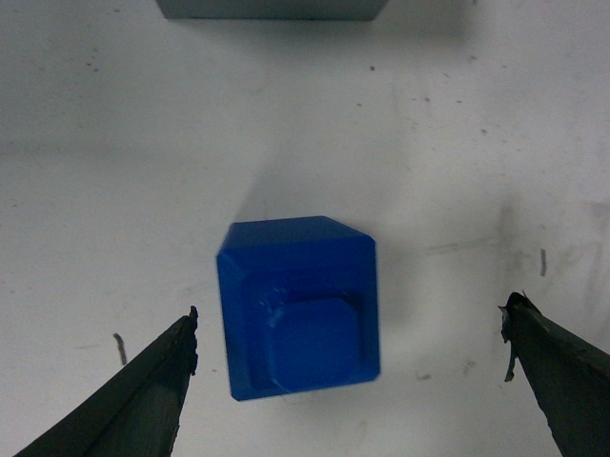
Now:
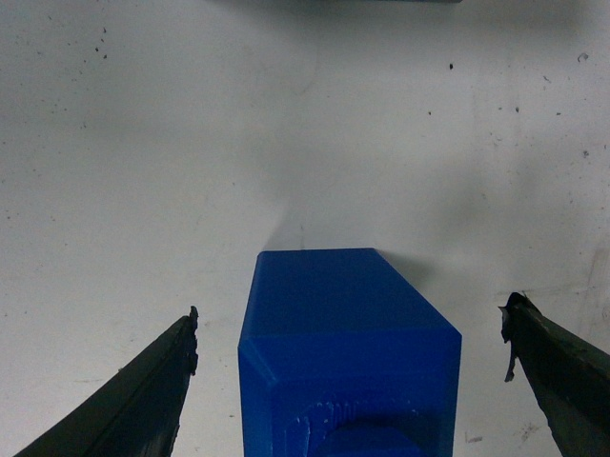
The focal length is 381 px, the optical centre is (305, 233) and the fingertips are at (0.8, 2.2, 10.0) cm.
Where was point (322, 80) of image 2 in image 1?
[272, 82]
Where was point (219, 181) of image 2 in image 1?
[194, 166]
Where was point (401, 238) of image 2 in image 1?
[345, 207]
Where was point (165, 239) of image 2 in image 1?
[150, 217]
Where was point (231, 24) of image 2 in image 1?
[196, 41]
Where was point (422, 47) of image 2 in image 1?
[349, 54]
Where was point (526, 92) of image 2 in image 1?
[433, 86]
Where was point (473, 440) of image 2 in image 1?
[423, 378]
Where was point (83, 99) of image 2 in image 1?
[78, 104]
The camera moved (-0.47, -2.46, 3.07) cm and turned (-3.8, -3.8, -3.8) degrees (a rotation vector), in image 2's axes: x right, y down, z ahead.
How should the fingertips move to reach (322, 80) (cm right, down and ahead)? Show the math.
Same point in image 1: (272, 82)
Lens distortion: small
Corrected for the turn = (272, 82) rotated by (3.8, 3.8, 3.8) degrees = (308, 51)
Disparity in y = 51 - 80 = -29 px
Pixels from centre = 51 - 233 = -182 px
Depth = (focal length × move down - pixels from centre × move ahead) / disparity = (381 × (-2.46) - (-182) × 3.07) / (-29) = (-937.26 - (-558.74)) / (-29) = -378.52 / (-29) = 13.1 cm
Right of the camera = (x - centre x) × depth / focal length = (322 - 305) × 13.1 / 381 = 0.6 cm
Down from the camera = (y - centre y) × depth / focal length = (80 - 233) × 13.1 / 381 = -5.3 cm
Offset = (right, down, depth) - fingertips = (0.6, -5.3, 13.1) - (0.8, 2.2, 10.0) = (-0.2, -7.5, 3.1) cm
Between the fingers? no
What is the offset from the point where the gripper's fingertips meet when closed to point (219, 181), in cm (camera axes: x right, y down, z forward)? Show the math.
Same point in image 1: (194, 166)
Lens distortion: small
Corrected for the turn = (194, 166) rotated by (3.8, 3.8, 3.8) degrees = (225, 135)
Disparity in y = 135 - 181 = -46 px
Pixels from centre = 135 - 233 = -98 px
Depth = (focal length × move down - pixels from centre × move ahead) / disparity = (381 × (-2.46) - (-98) × 3.07) / (-46) = (-937.26 - (-300.86)) / (-46) = -636.4 / (-46) = 13.8 cm
Right of the camera = (x - centre x) × depth / focal length = (219 - 305) × 13.8 / 381 = -3.1 cm
Down from the camera = (y - centre y) × depth / focal length = (181 - 233) × 13.8 / 381 = -1.9 cm
Offset = (right, down, depth) - fingertips = (-3.1, -1.9, 13.8) - (0.8, 2.2, 10.0) = (-3.9, -4.1, 3.8) cm
Between the fingers? no
